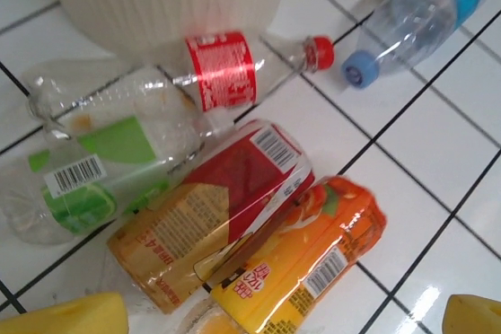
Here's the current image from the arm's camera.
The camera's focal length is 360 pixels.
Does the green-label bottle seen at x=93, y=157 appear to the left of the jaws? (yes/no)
yes

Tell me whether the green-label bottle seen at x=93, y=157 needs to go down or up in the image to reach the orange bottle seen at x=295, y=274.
down

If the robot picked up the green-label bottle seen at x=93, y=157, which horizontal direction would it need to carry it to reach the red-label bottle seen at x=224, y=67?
right

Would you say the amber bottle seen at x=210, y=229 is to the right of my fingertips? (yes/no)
no

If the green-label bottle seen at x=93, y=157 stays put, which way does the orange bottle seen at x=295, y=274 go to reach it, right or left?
left

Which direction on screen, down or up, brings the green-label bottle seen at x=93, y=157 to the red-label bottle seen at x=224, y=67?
up

